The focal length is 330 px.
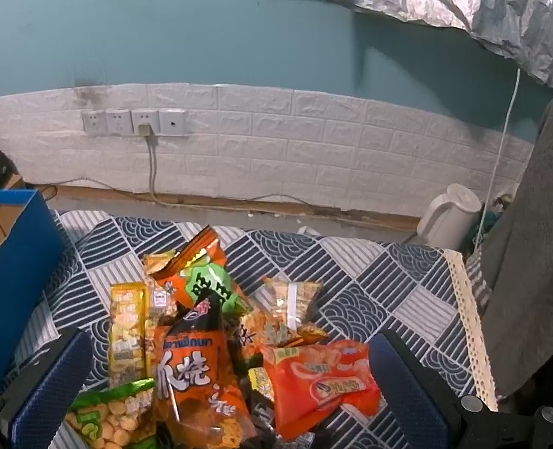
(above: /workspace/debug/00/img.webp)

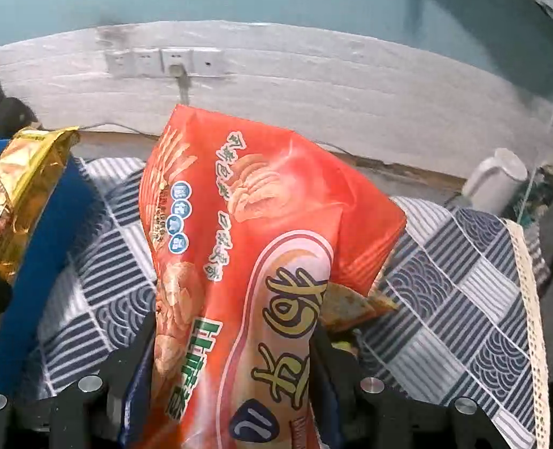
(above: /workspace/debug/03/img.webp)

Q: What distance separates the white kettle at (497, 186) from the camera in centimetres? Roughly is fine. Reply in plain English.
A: Approximately 75 cm.
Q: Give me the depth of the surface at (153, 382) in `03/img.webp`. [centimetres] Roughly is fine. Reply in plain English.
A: About 8 cm.
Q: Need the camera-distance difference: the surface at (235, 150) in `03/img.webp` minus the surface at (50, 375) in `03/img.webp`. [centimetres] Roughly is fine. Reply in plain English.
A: Depth difference is -13 cm.
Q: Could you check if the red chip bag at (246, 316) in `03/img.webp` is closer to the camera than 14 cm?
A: yes
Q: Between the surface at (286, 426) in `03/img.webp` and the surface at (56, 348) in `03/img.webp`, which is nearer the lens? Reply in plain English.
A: The nearer one is the surface at (286, 426) in `03/img.webp`.
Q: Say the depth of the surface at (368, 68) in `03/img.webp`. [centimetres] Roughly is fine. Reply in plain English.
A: Maybe 74 cm.
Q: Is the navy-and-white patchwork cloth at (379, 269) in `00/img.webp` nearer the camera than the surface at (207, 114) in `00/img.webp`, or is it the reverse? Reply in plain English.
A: The navy-and-white patchwork cloth at (379, 269) in `00/img.webp` is closer.
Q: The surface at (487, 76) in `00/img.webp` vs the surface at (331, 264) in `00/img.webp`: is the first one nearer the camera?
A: no
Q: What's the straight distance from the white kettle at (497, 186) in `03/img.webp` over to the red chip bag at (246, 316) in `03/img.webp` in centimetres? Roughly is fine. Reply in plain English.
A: About 92 cm.
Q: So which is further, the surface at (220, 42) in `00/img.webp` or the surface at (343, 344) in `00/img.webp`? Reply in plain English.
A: The surface at (220, 42) in `00/img.webp` is farther.
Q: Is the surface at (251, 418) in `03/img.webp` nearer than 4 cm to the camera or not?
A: no
